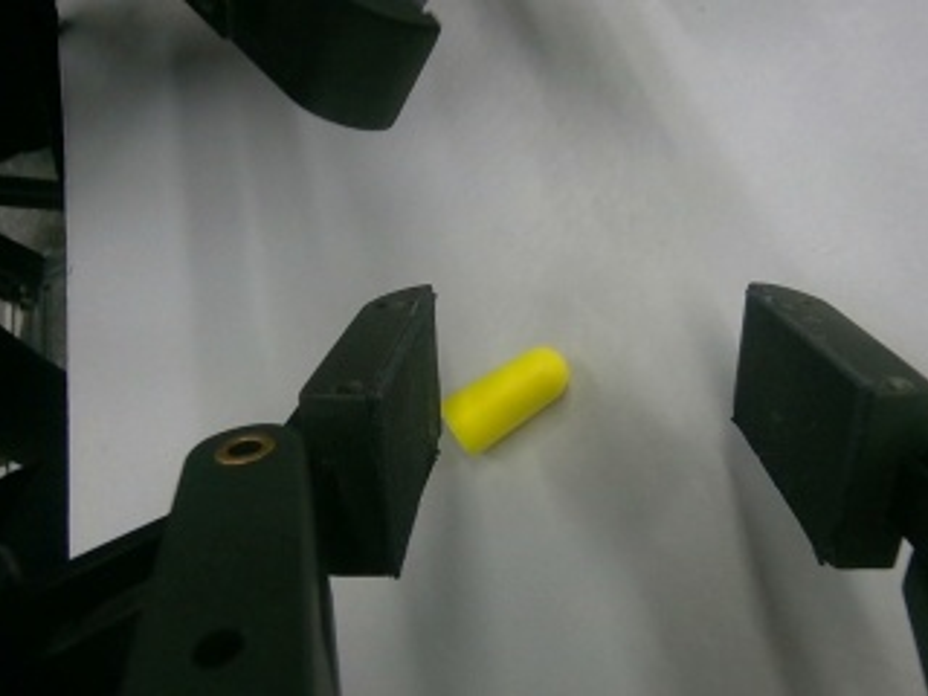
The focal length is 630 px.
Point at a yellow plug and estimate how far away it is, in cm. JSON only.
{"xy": [506, 398], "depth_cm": 11.6}
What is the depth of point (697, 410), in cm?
11.7
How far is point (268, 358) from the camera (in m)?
0.15
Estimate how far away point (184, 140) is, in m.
0.18
